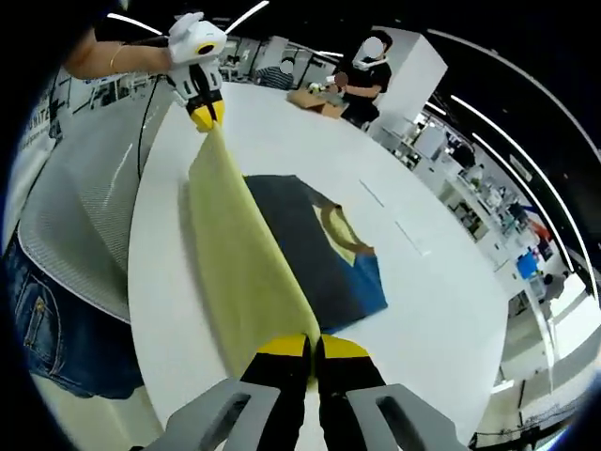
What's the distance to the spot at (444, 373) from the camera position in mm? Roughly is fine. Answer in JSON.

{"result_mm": 244}

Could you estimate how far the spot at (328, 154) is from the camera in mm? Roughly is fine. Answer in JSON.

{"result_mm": 619}

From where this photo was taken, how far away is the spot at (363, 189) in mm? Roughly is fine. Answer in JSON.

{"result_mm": 546}

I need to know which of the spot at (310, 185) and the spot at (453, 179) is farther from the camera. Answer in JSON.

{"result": "spot at (453, 179)"}

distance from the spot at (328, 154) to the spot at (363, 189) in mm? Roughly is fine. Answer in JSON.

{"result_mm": 185}

